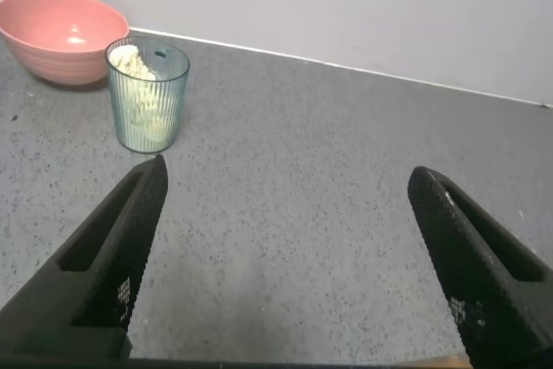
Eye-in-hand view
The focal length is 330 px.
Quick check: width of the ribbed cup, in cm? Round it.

7

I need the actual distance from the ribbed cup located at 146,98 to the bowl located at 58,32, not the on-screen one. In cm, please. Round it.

25

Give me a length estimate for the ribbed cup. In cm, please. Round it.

13

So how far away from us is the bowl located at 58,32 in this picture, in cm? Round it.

46

